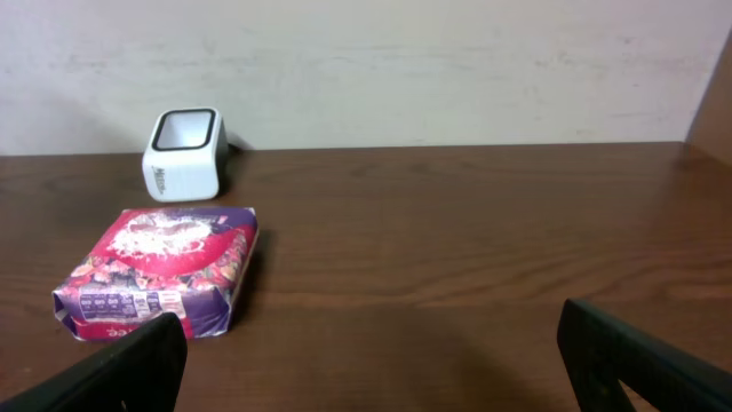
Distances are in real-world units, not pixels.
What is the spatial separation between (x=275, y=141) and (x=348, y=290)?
0.350m

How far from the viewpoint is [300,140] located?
60.6cm

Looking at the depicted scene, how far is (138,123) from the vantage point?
1.928 ft

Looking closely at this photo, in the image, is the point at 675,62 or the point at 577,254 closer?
the point at 577,254

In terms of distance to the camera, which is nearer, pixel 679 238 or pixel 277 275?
pixel 277 275

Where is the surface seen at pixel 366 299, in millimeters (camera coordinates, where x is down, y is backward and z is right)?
(83, -327, 4)

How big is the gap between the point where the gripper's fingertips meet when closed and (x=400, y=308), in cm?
23.1

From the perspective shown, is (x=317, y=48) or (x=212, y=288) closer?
(x=212, y=288)

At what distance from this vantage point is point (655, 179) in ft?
1.669

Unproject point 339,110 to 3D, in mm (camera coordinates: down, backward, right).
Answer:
(-147, -583, -37)

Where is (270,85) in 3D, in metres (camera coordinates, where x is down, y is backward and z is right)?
(-0.181, -0.562, -0.140)

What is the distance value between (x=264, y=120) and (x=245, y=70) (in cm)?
7.9

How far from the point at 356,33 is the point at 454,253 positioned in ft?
1.132

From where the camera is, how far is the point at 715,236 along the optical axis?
396 mm

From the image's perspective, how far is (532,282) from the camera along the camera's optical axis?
341mm

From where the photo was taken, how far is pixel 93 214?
45.4 cm

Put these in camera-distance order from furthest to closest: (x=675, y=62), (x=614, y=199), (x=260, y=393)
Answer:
(x=675, y=62) > (x=614, y=199) > (x=260, y=393)

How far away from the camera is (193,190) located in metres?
0.466

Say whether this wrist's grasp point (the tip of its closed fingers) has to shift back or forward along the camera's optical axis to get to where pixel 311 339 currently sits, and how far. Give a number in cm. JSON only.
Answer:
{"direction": "forward", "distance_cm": 19.8}

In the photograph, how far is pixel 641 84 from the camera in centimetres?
56.9

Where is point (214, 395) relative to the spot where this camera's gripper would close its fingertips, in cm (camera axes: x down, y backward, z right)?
(9.7, -15.9, -10.2)

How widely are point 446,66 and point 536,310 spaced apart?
38.2cm

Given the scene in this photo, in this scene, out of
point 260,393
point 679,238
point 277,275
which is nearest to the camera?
point 260,393

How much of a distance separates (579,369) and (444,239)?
0.314 m

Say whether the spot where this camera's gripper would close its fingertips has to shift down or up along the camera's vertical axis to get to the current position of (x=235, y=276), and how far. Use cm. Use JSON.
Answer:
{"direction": "down", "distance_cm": 2.1}

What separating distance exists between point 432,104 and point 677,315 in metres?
0.400

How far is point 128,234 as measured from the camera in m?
0.308
